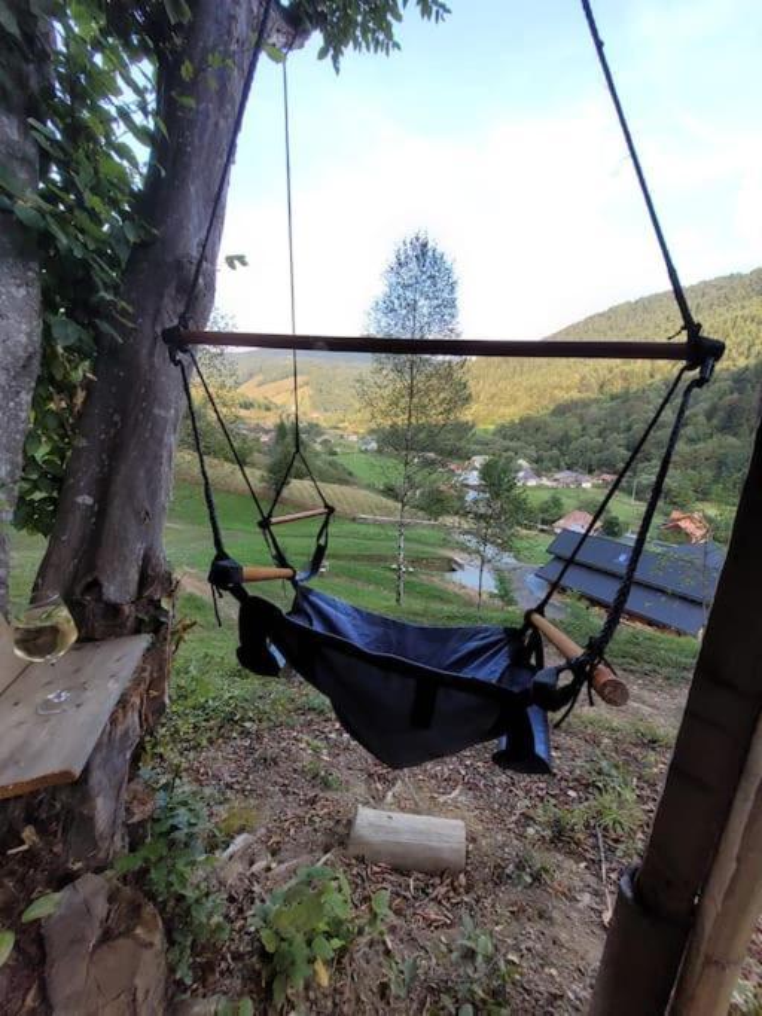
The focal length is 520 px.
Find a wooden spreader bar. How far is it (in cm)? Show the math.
Pixel: (459, 347)
Endpoints: (164, 333), (722, 351)
Apparent size = sqrt((722 - 164)**2 + (351 - 333)**2) = 558 px
Physical size ~ 95.7 cm
Depth = focal length * physical size / apparent size = 520 * 95.7 / 558 = 89.2 cm
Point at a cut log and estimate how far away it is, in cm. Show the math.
Pixel: (408, 841)
Endpoints: (351, 832), (465, 850)
Apparent size = sqrt((465 - 351)**2 + (850 - 832)**2) = 115 px
Physical size ~ 34.6 cm
Depth = focal length * physical size / apparent size = 520 * 34.6 / 115 = 156.5 cm
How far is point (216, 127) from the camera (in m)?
1.264
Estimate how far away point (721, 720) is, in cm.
73.0
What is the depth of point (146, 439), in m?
1.218
